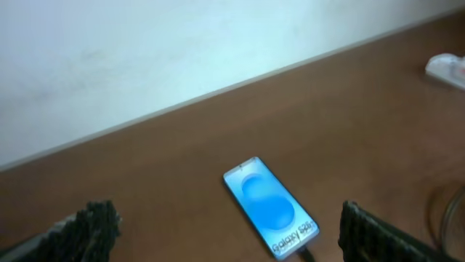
Query: By how much, and which way, is the phone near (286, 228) off to the side of the gripper? (in millimetres)
Result: right 75
Query: Going by the picture from the wrist, should the gripper shift up or shift down to point at the phone?
Result: down
Query: how far do I still have to push forward to be even with the phone
(in millimetres)
Result: 164
